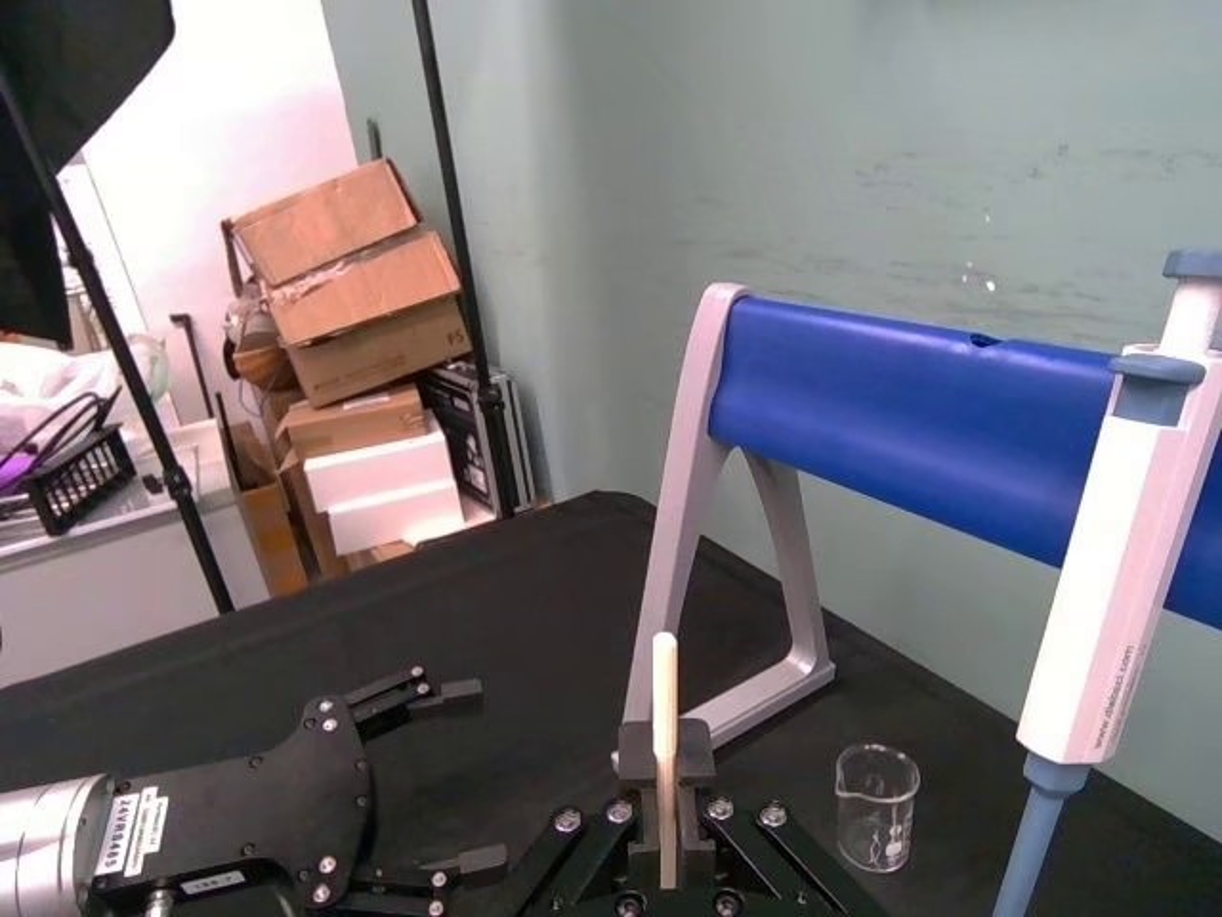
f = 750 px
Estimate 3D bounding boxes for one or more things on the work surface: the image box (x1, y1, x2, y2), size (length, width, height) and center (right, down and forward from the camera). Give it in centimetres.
glass beaker: [836, 743, 920, 873]; [3.9, 3.9, 5.2]; [13.4, 17.8, 37.3] cm

